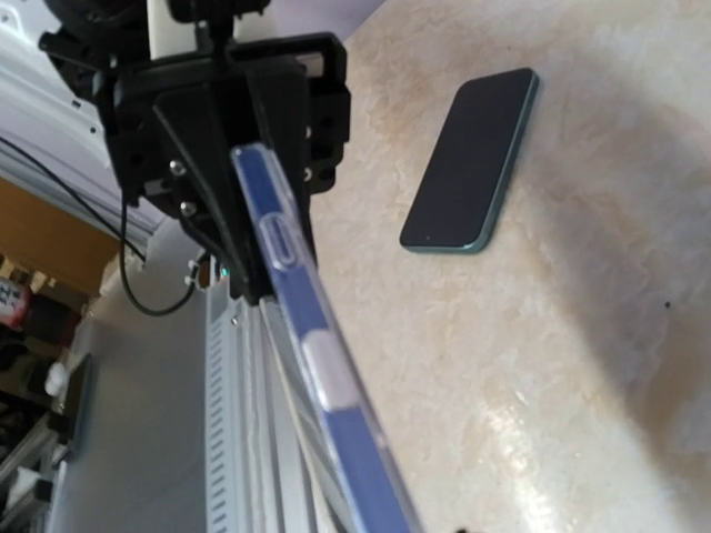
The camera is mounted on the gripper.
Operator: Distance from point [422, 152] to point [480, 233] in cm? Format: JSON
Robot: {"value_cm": 12.1}
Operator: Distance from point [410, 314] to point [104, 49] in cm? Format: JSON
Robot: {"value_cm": 24.2}
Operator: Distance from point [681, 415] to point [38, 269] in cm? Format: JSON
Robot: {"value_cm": 170.5}
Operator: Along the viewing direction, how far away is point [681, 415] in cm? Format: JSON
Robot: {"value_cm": 21.5}
